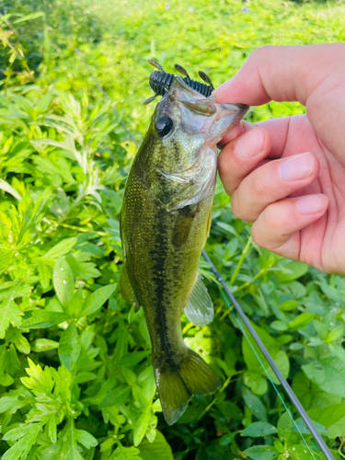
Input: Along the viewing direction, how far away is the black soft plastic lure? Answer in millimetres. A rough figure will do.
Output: Depth: 223 mm.
